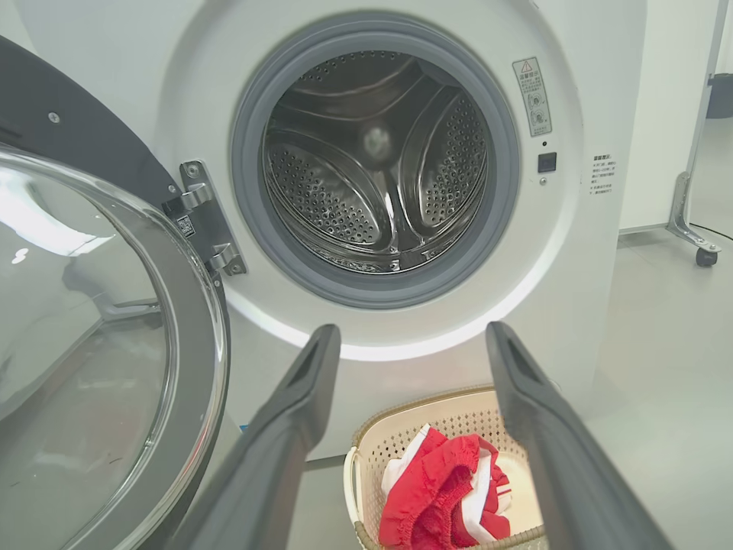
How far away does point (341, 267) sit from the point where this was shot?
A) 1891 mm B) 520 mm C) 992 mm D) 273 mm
B
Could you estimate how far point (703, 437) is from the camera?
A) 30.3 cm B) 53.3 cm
B
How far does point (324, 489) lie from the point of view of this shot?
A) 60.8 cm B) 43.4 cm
A
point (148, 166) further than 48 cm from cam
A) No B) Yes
A
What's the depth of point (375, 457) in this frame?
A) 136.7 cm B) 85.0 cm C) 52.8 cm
C
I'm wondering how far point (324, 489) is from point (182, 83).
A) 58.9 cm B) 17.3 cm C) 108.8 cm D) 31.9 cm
A
